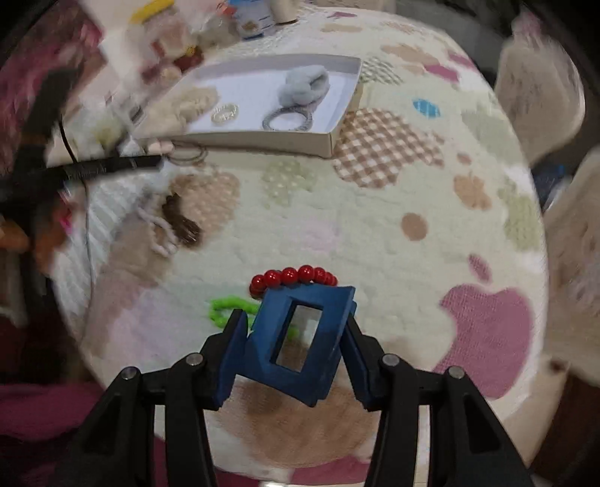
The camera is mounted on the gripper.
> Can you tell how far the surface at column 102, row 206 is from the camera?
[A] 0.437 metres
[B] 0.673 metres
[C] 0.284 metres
C
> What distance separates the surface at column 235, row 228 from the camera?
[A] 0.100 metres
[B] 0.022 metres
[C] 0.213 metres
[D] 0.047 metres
C
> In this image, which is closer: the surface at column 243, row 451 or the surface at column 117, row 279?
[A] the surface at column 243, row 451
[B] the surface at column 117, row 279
A
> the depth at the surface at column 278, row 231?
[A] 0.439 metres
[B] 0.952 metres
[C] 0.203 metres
C
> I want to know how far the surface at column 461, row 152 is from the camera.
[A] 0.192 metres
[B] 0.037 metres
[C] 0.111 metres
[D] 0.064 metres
A
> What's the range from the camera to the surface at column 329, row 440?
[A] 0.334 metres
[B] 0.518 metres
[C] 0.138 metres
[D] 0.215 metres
C
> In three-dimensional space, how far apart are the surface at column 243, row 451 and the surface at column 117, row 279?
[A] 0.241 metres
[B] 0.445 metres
A
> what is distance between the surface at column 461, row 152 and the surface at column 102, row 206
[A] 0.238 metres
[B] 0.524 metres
B
